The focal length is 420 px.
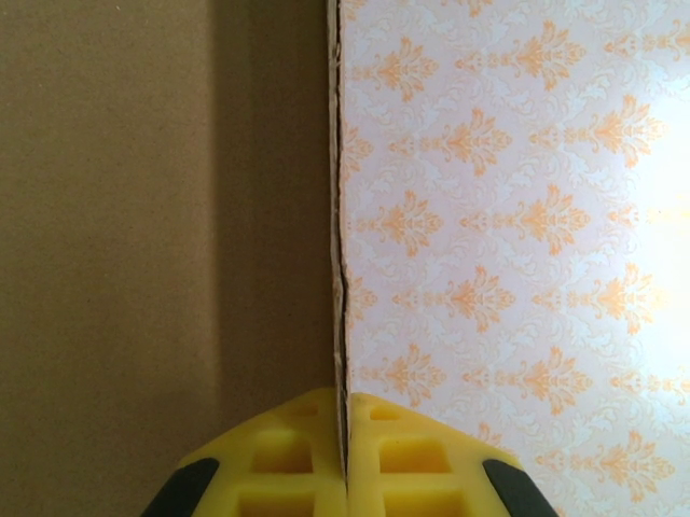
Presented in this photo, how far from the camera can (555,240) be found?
1.207ft

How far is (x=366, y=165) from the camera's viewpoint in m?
0.400

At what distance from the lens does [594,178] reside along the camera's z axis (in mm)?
361

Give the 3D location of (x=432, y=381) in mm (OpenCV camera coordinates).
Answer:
(78, 118, 391)

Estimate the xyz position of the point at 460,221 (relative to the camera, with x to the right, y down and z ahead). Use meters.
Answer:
(0.102, -0.031, 0.384)

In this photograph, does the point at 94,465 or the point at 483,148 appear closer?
the point at 94,465

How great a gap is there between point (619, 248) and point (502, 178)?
0.375 ft

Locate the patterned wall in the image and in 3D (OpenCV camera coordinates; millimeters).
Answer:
(518, 215), at (150, -35, 374)

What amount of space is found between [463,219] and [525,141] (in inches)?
3.42

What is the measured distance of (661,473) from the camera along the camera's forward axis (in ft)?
1.162

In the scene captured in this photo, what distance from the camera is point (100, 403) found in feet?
0.344

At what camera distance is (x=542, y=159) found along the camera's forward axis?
1.210 ft

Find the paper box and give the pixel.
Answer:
(163,215)

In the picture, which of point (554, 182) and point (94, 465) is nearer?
point (94, 465)

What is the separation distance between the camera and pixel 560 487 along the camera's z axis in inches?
14.58

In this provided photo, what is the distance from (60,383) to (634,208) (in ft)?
1.340

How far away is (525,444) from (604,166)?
0.835 feet

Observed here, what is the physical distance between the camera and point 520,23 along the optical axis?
14.57 inches
